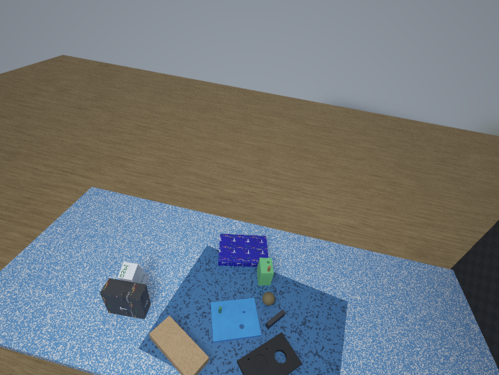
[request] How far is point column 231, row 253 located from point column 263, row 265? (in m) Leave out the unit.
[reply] 0.15
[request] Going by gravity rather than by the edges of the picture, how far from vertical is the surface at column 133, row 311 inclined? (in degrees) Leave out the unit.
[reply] 0
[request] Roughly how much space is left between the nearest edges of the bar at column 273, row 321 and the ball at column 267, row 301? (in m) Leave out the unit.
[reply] 0.03
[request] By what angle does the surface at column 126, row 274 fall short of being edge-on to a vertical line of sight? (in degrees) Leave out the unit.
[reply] 71
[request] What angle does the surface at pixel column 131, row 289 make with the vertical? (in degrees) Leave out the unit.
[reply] 90
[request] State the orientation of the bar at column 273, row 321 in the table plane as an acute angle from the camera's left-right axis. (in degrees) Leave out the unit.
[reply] 39
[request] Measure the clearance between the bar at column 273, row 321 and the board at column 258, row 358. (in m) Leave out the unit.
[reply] 0.03
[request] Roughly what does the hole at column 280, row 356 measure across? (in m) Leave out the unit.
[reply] 0.04
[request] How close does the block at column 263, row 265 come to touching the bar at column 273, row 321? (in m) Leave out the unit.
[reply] 0.10
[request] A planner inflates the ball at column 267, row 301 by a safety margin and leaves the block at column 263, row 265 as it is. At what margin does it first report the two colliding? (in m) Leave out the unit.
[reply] 0.04
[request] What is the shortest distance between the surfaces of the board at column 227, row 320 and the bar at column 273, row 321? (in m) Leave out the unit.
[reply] 0.02
